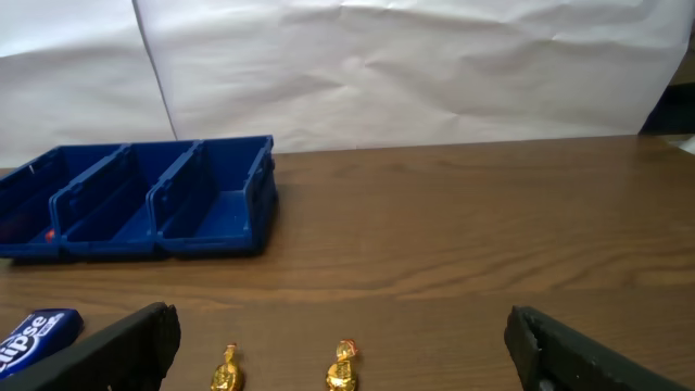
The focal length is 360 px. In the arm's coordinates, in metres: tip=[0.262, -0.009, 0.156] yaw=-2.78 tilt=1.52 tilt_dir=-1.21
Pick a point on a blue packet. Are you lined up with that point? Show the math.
Blue packet: at (49, 329)
Where the gripper would land, going straight down: below the picture
Offset right in the picture ≈ -0.248 m
Offset up in the picture ≈ 0.114 m
Picture right, in the arm's axes = (cos(yaw), sin(yaw)) = (cos(-2.78), sin(-2.78)) = (-0.935, -0.354)
Picture up, in the arm's axes = (-sin(yaw), cos(yaw)) = (0.354, -0.935)
Move = offset right × picture right + offset up × picture up = -0.248 × (-0.935, -0.354) + 0.114 × (0.354, -0.935) = (0.272, -0.019) m
New position = tip + move = (0.262, -0.009) + (0.272, -0.019) = (0.534, -0.028) m
Distance to move = √(0.272² + (-0.019)²) = 0.273 m
Lined up (within 0.02 m)? 0.273 ≥ 0.02, so no
